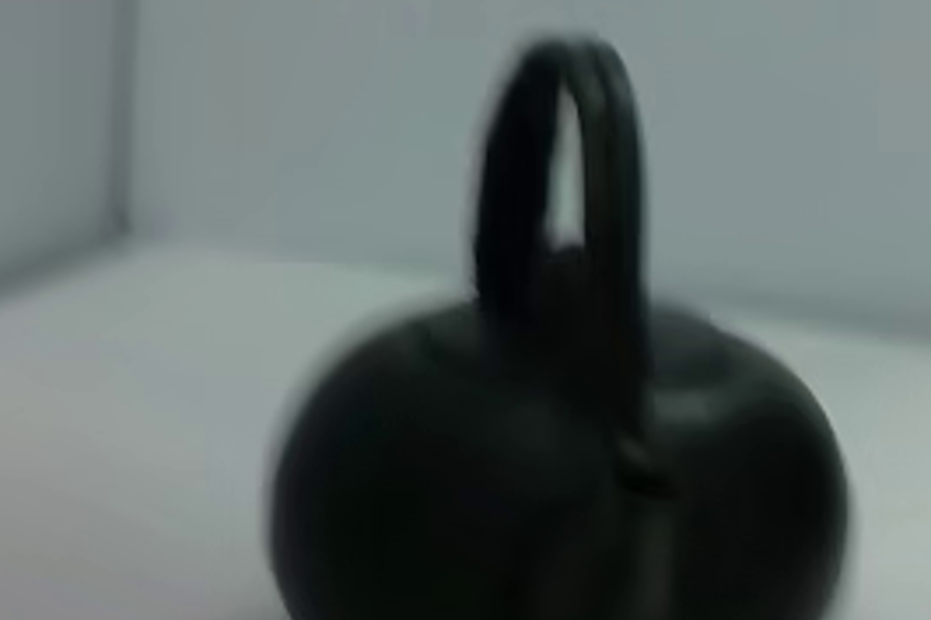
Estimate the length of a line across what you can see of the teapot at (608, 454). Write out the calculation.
Actual size ≈ 11.1 cm
Endpoints: (400, 323), (830, 594)
Size in the image = √((830 − 400)² + (594 − 323)²) = 508 px
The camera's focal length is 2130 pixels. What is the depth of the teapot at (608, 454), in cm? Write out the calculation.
Distance = focal length × actual size ÷ size in the image = 2130 × 11.1 ÷ 508 = 46.5 cm
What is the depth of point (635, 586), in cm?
41.5
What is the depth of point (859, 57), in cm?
83.9
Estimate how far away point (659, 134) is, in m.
0.871
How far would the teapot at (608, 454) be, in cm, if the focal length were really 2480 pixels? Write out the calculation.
Distance = focal length × actual size ÷ size in the image = 2480 × 11.1 ÷ 508 = 54.2 cm
